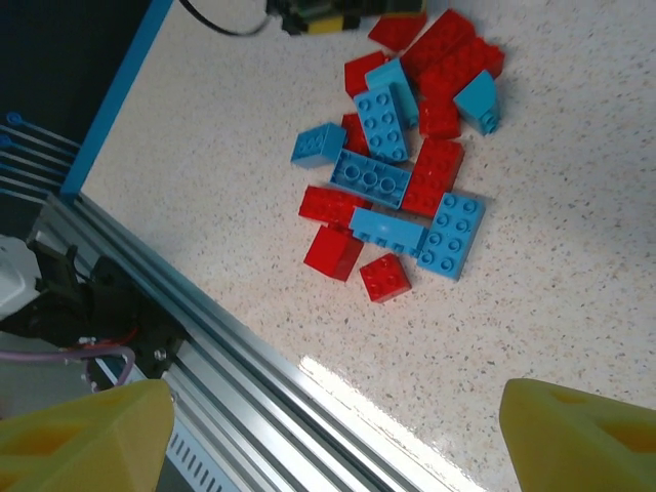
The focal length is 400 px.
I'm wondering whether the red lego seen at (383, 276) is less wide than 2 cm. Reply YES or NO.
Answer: NO
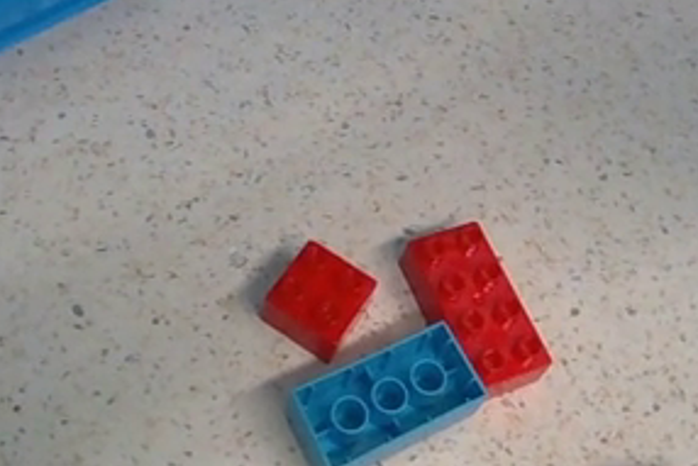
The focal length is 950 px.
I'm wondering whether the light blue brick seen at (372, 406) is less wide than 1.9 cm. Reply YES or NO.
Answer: NO
